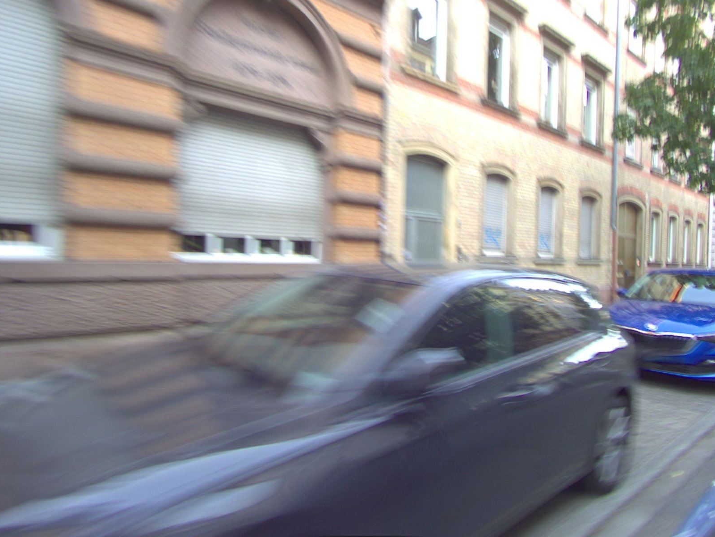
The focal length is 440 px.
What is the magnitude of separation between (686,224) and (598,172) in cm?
860

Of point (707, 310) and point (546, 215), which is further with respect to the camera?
point (546, 215)

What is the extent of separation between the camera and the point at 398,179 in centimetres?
810

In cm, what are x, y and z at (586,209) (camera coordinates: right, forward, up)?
(674, 1283, 167)

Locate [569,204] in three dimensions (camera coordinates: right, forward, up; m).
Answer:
(5.93, 12.22, 1.71)

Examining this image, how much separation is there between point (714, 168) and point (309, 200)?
9372 millimetres

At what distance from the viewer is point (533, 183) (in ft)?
36.2

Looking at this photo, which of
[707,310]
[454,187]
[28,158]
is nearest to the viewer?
[28,158]

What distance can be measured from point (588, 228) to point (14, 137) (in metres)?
13.7

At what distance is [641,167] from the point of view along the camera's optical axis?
1534 centimetres

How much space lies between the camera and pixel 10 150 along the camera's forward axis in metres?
4.93

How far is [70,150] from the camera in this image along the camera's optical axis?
4.93 metres

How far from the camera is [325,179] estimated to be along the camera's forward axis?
748 cm

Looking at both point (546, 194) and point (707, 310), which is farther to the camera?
point (546, 194)

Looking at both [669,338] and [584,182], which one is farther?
[584,182]

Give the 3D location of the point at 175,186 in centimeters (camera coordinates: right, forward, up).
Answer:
(-240, 592, 104)

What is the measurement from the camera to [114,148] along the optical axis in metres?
5.25

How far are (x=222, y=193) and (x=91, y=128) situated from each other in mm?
1828

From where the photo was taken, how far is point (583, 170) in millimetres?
12705

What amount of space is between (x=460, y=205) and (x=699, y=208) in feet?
56.3

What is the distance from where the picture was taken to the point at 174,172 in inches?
220

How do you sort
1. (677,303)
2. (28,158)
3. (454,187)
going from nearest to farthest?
1. (28,158)
2. (677,303)
3. (454,187)

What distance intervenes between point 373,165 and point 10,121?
16.0 feet
